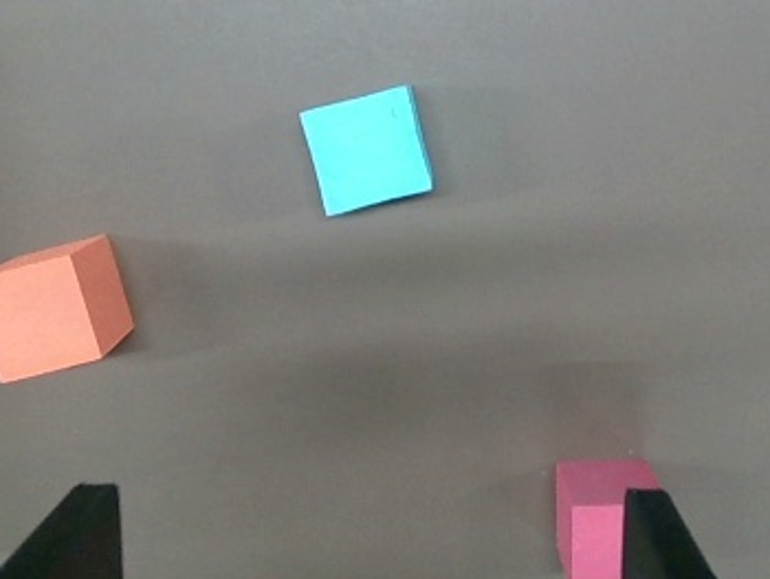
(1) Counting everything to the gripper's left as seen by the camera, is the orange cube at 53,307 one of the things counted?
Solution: yes
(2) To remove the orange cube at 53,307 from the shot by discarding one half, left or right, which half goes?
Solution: left
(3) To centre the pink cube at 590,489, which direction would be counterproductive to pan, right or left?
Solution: left
